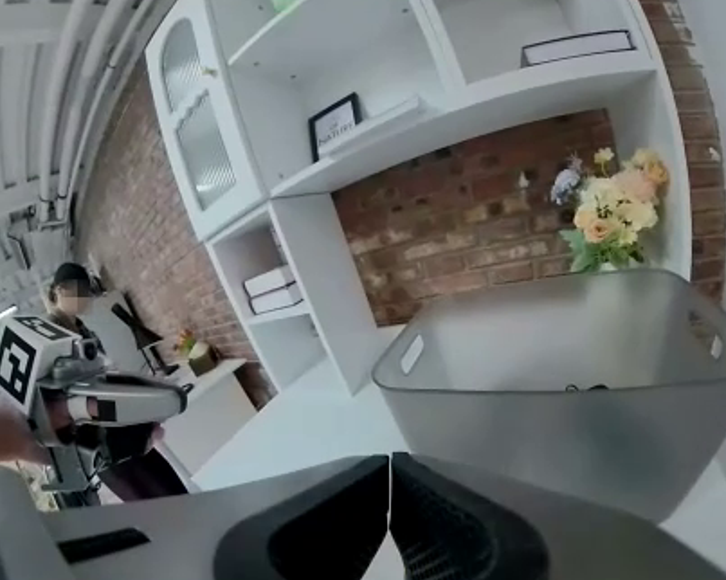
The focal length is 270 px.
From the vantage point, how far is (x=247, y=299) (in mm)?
776

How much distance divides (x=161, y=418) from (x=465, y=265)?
71.9 cm

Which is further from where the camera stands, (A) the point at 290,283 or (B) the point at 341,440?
(A) the point at 290,283

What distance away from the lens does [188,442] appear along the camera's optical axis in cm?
104.8

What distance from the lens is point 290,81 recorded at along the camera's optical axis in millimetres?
649

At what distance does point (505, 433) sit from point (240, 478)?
22.73 inches

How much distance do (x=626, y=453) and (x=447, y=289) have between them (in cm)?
64.3

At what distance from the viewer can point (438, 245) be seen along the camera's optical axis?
739mm

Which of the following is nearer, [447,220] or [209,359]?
[447,220]

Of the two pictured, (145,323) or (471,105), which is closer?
(471,105)

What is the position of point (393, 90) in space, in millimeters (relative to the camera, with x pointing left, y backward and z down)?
(-63, -583, -476)

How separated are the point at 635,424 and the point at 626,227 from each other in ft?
1.01

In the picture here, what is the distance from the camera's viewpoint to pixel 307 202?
0.66m

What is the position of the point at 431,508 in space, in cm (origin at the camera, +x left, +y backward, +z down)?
(-2.1, -6.9, 6.9)

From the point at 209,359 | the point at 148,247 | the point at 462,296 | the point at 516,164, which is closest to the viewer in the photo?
the point at 462,296

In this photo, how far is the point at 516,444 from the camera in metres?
0.19

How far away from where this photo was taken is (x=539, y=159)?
54.5 centimetres

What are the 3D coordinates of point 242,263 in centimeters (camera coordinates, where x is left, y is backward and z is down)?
(35.6, -78.4, -8.1)

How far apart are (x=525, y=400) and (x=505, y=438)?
52 millimetres

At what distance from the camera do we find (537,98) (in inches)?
13.20

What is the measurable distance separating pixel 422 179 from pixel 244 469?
2.742ft

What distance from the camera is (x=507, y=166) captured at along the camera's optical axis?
0.59 meters

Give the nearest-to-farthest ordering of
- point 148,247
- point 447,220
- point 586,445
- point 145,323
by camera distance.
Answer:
point 586,445
point 447,220
point 148,247
point 145,323
